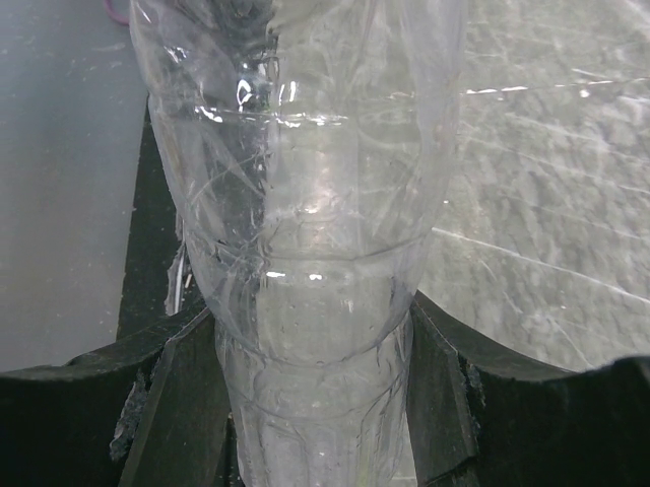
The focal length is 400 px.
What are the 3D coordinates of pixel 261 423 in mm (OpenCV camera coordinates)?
(-15, 39, 85)

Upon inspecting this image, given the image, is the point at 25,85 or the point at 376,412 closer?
the point at 376,412

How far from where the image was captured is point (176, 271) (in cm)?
32.5

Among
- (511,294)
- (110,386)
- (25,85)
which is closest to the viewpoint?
(110,386)

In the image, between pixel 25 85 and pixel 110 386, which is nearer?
pixel 110 386

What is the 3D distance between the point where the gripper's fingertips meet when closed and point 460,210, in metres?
0.187

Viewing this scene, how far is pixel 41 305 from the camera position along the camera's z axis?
34.2cm

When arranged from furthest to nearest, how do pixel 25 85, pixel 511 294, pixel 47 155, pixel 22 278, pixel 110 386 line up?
pixel 25 85 → pixel 47 155 → pixel 22 278 → pixel 511 294 → pixel 110 386

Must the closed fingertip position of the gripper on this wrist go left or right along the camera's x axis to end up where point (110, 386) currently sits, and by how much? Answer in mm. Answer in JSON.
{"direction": "left", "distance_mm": 29}

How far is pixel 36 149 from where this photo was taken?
0.384 m

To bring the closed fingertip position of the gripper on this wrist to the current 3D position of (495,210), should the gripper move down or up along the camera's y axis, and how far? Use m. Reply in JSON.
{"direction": "up", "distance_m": 0.042}

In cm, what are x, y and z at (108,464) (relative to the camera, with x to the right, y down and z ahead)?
(-3.6, 3.6, 6.4)

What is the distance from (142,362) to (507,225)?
0.274m

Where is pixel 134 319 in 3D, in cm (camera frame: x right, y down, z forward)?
(-16.0, 6.3, 32.1)

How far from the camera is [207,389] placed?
0.107 m

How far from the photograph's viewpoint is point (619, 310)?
0.266 m

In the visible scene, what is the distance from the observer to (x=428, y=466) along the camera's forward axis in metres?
0.092

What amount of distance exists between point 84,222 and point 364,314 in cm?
35.5

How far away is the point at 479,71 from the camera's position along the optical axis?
32.4cm

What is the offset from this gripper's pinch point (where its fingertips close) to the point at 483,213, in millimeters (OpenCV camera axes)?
(118, -39, 147)

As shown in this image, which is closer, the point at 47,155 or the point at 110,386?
the point at 110,386

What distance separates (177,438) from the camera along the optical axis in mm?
84

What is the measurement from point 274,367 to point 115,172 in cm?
34.5

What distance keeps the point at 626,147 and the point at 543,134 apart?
57mm

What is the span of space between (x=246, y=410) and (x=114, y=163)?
348 mm

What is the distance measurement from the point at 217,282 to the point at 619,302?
284 mm

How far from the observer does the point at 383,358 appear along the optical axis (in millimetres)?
87
